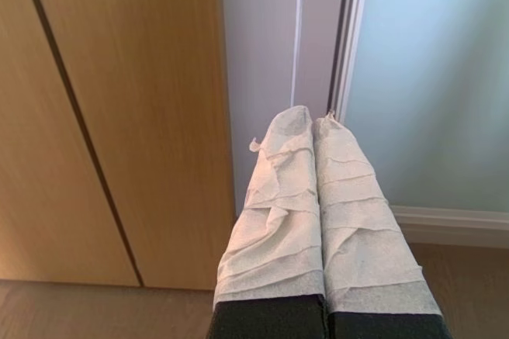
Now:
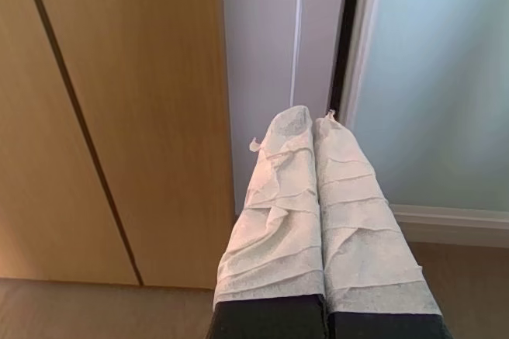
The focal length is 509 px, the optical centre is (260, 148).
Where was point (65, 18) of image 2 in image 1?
[64, 20]
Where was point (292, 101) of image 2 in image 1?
[292, 101]
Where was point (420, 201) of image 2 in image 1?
[421, 202]
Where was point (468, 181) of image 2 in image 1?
[468, 181]
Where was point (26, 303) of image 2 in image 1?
[27, 304]
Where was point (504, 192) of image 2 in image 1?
[505, 193]
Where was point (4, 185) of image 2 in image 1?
[4, 186]
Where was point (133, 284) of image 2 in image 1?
[134, 285]
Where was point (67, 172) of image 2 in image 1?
[67, 174]
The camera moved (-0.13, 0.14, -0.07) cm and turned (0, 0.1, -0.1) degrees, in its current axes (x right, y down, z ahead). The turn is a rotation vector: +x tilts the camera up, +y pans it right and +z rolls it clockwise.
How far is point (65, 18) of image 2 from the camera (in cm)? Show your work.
Match in image 1: (64, 20)
Lens distortion: small
Without the rotation = (64, 20) rotated by (0, -0.1, 0.1) degrees = (63, 20)
Shift in x = 63 - 65 = -2 px, too small to triangulate
Depth by eye ~ 44.8 cm
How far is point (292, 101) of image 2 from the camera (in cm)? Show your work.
Match in image 1: (292, 101)
Lens distortion: small
Without the rotation = (292, 101) rotated by (0, -0.1, 0.1) degrees = (291, 101)
Shift in x = 291 - 292 = -1 px, too small to triangulate
Depth by eye ~ 68.6 cm
